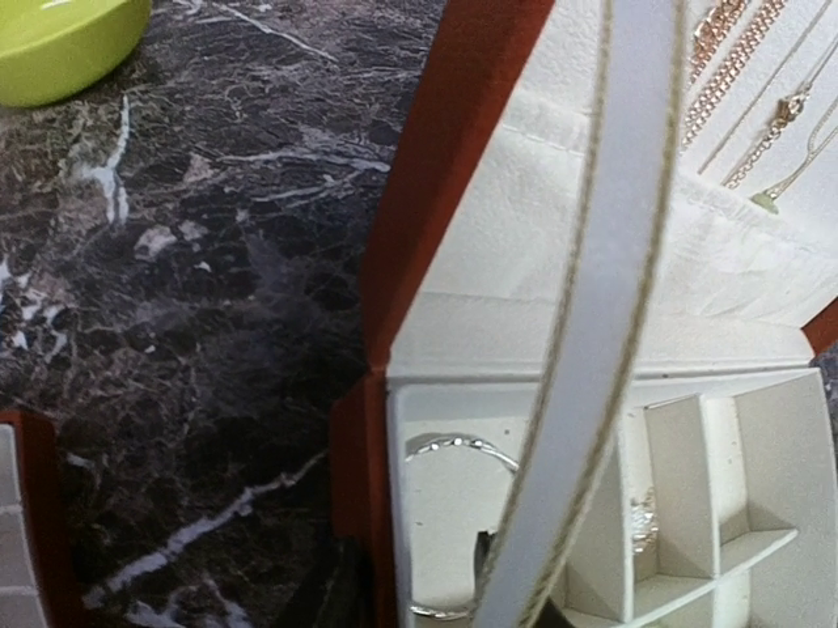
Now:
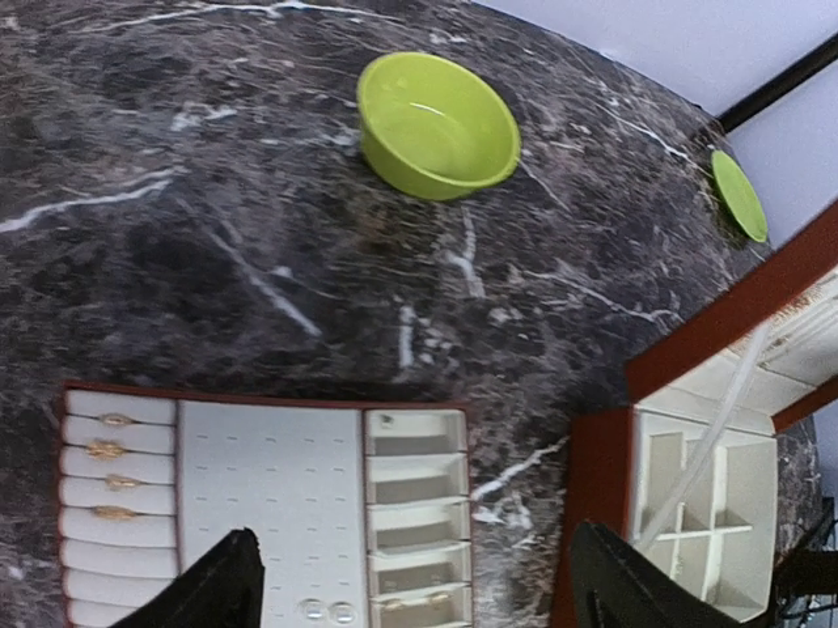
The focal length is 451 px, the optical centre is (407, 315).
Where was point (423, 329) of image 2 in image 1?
[20, 292]
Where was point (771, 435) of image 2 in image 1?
[808, 362]
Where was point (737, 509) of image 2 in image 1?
[769, 502]
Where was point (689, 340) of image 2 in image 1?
[426, 110]
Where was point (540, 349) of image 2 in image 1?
[244, 284]
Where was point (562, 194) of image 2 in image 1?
[325, 42]
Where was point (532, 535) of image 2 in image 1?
out of view
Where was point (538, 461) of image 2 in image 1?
[249, 509]
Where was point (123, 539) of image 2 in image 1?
out of view
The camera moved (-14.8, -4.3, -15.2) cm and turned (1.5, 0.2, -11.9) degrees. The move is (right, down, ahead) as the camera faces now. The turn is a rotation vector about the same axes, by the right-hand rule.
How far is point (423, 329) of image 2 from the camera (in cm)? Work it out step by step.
Match in image 1: (20, 292)
Lens distortion: too large to triangulate
Depth ~ 27.4 cm
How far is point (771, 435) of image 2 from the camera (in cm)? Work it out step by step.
Match in image 1: (808, 362)
Lens distortion: too large to triangulate
Depth ~ 31.5 cm
